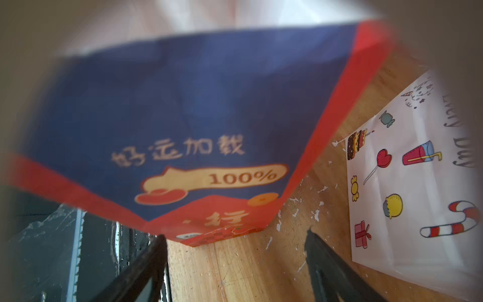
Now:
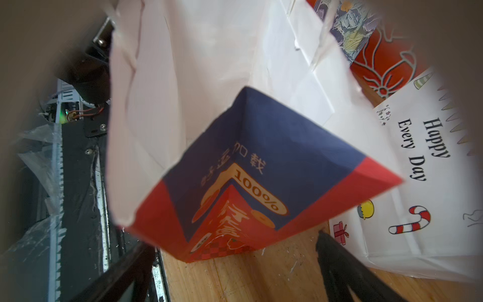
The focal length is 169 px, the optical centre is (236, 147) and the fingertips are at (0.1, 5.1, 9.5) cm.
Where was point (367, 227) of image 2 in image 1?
[393, 228]
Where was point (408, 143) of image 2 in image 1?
[453, 121]
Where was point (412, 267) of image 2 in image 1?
[454, 283]
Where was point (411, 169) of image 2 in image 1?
[456, 153]
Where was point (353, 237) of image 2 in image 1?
[376, 239]
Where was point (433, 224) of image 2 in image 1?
out of view
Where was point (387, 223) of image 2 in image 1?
[419, 223]
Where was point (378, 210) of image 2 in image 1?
[408, 207]
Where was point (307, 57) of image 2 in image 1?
out of view
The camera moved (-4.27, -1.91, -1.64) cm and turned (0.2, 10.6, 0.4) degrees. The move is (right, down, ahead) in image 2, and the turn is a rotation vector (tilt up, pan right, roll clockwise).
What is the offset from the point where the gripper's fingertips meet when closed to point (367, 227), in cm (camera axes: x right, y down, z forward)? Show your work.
Same point in image 1: (393, 228)
Lens distortion: small
Corrected for the turn = (393, 228) rotated by (-0.2, -10.6, -0.4) degrees = (343, 217)
Parallax in x = 343 - 367 = -24 px
Pixels from centre = 343 - 236 = 107 px
Depth = (focal length × move right - pixels from centre × move ahead) / parallax = (169 × (-4.27) - 107 × (-1.64)) / (-24) = (-721.63 - (-175.48)) / (-24) = -546.15 / (-24) = 22.8 cm
Right of the camera ≈ 17.7 cm
Down from the camera ≈ 10.1 cm
From the fingertips = (right, down, depth) - fingertips = (17.7, 10.1, 22.8) - (0.1, 5.1, 9.5) = (17.6, 5.0, 13.3) cm
Would closing now pinch that exact spot? no
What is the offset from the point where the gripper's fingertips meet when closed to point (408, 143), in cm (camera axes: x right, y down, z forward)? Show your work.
Same point in image 1: (453, 121)
Lens distortion: small
Corrected for the turn = (453, 121) rotated by (-0.2, -10.6, -0.4) degrees = (385, 125)
Parallax in x = 385 - 408 = -23 px
Pixels from centre = 385 - 236 = 149 px
Depth = (focal length × move right - pixels from centre × move ahead) / parallax = (169 × (-4.27) - 149 × (-1.64)) / (-23) = (-721.63 - (-244.36)) / (-23) = -477.27 / (-23) = 20.8 cm
Right of the camera = (x - centre x) × depth / focal length = (408 - 236) × 20.8 / 169 = 21.2 cm
Down from the camera = (y - centre y) × depth / focal length = (143 - 147) × 20.8 / 169 = -0.5 cm
From the fingertips = (right, down, depth) - fingertips = (21.2, -0.5, 20.8) - (0.1, 5.1, 9.5) = (21.1, -5.6, 11.3) cm
Would closing now pinch that exact spot? no
